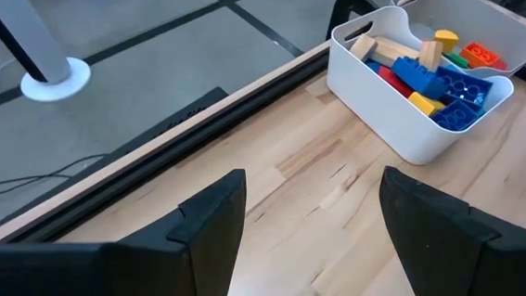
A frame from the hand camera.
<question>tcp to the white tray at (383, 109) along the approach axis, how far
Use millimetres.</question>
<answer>245 mm</answer>
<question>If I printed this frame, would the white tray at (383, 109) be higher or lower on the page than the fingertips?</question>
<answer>higher</answer>
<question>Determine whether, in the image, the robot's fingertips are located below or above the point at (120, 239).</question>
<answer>above</answer>
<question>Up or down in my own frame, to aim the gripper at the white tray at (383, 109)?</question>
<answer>down</answer>
